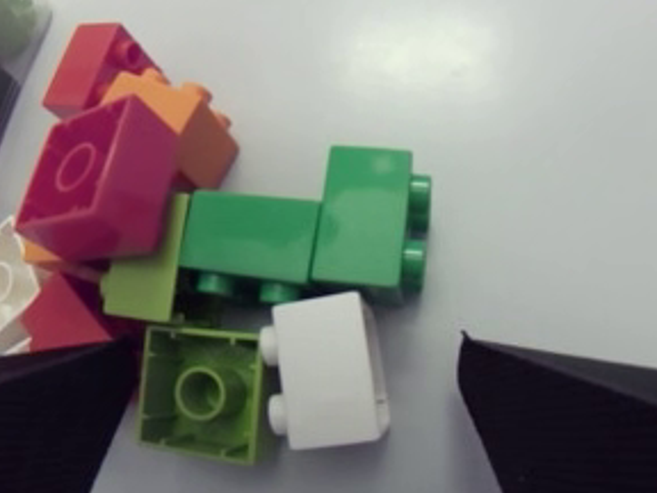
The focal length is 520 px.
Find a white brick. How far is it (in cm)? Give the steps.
Location: (329, 370)
Edges: (278, 378), (380, 365)
Apparent size = √((380 - 278)² + (378 - 365)²) = 103 px
Physical size ≈ 2.1 cm
Distance from the camera = focal length × physical size / apparent size = 520 × 2.1 / 103 = 10.6 cm
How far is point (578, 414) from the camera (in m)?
0.06
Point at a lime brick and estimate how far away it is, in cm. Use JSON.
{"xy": [206, 393], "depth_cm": 12.5}
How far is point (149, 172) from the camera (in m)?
0.11
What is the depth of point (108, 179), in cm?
10.1
